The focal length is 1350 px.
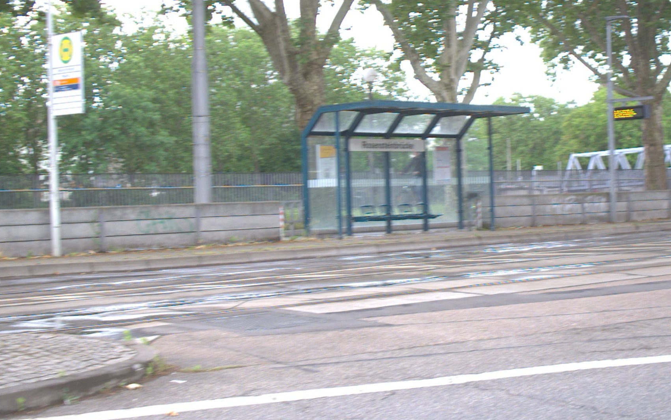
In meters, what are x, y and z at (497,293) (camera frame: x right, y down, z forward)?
(1.66, 0.84, 13.78)

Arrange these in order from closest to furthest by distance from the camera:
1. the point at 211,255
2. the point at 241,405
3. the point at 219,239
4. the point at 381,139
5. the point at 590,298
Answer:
the point at 241,405 → the point at 590,298 → the point at 211,255 → the point at 219,239 → the point at 381,139

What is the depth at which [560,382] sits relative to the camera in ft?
29.0

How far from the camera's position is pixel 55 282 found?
630 inches

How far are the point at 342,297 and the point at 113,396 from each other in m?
5.80

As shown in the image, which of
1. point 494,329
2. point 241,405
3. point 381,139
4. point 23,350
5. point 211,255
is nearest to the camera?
point 241,405

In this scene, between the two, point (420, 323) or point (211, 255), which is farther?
point (211, 255)

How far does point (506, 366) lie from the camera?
9.50 metres

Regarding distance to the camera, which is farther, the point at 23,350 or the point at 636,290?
the point at 636,290

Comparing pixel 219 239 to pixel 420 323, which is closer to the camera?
pixel 420 323

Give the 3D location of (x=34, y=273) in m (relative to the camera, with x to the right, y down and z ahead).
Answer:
(-4.04, 0.85, 18.06)

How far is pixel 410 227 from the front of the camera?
1099 inches

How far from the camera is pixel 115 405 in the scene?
7.95 m

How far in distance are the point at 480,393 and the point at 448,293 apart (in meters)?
5.56

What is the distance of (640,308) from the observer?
502 inches

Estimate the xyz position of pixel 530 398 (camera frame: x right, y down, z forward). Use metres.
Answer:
(1.20, 1.15, 8.30)

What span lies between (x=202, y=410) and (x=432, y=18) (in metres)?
33.9

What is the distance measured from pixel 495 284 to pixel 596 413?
700 cm

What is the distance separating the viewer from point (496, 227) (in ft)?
95.5

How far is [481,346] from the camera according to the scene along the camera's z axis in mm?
10335

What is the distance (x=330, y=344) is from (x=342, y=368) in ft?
3.69

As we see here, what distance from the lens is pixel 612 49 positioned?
54.0 meters

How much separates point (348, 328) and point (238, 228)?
1361 cm
